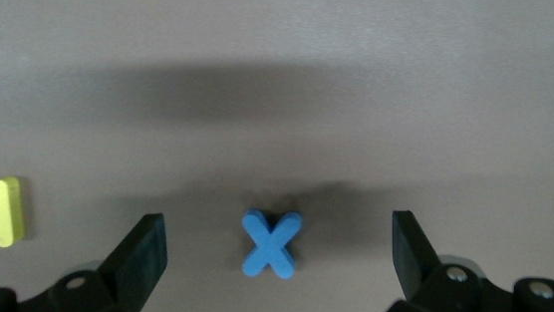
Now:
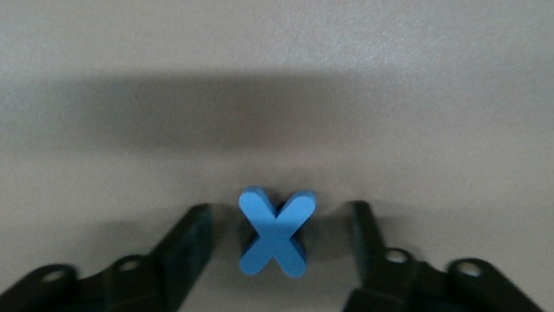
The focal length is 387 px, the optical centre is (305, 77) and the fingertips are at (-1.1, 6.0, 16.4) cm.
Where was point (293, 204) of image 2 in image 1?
[284, 223]
